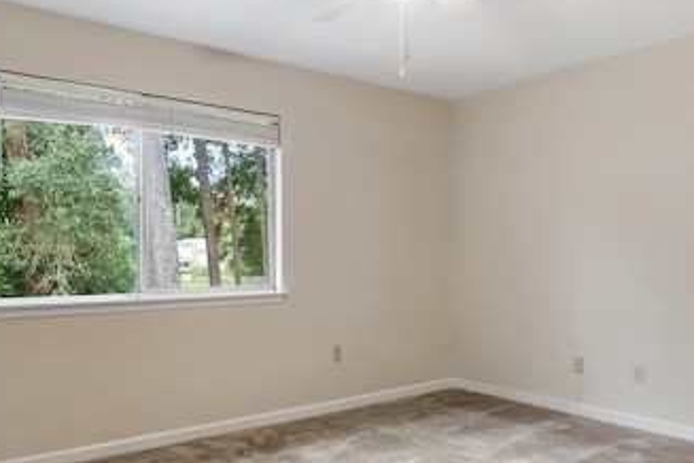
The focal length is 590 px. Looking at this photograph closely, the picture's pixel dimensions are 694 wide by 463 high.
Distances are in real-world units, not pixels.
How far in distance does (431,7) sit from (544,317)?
2.32 metres

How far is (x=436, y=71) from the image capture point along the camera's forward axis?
13.8 ft

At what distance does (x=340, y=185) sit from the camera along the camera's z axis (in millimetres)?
4313

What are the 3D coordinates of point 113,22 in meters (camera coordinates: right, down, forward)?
(-1.28, -1.13, 3.32)

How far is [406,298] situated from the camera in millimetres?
4662

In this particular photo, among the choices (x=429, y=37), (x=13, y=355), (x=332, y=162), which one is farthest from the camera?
(x=332, y=162)

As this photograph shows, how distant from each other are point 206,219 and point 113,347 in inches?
39.2

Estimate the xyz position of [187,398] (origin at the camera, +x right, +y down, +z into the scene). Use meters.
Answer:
(-0.96, 1.01, 3.50)

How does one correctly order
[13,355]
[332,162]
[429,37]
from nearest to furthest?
[13,355]
[429,37]
[332,162]

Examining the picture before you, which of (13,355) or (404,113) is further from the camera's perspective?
(404,113)

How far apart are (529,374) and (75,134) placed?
11.3 feet

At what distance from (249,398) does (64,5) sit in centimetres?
247

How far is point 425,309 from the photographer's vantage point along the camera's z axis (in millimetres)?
4781

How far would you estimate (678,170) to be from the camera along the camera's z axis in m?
3.62

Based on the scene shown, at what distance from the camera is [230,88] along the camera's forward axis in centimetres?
381

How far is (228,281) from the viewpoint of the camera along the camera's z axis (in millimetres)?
3855

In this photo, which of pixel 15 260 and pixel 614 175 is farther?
pixel 614 175

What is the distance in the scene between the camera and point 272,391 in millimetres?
3869

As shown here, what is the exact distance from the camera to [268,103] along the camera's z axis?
398 cm

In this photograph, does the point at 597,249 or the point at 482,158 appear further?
the point at 482,158

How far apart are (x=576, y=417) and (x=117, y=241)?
316 cm

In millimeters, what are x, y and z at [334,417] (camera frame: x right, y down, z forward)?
(-88, 1289, 3991)

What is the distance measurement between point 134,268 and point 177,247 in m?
0.29
